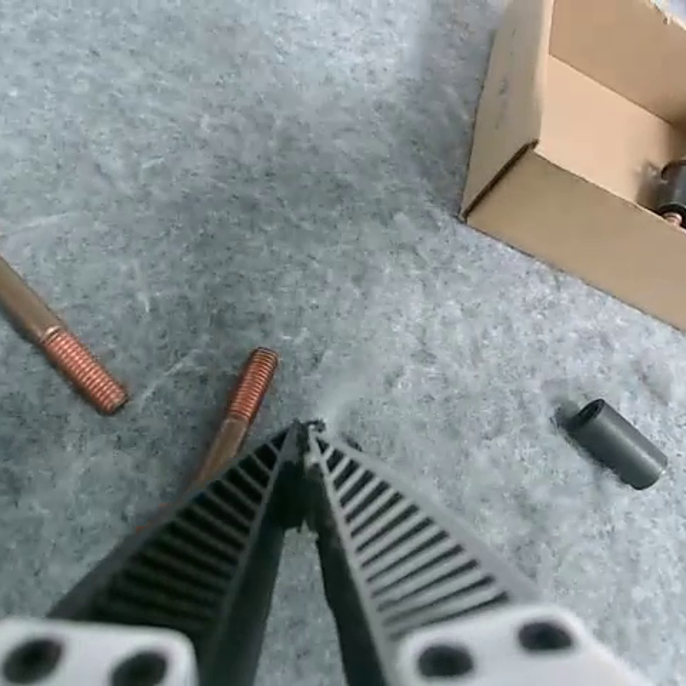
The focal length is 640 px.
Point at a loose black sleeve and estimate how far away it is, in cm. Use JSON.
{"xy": [613, 442], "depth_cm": 24.3}
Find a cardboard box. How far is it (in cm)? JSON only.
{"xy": [599, 257], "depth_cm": 27.8}
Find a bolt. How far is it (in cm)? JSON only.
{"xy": [239, 408], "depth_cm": 19.9}
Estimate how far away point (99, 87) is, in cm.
24.3
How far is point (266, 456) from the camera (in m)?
0.122
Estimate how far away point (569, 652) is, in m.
0.071
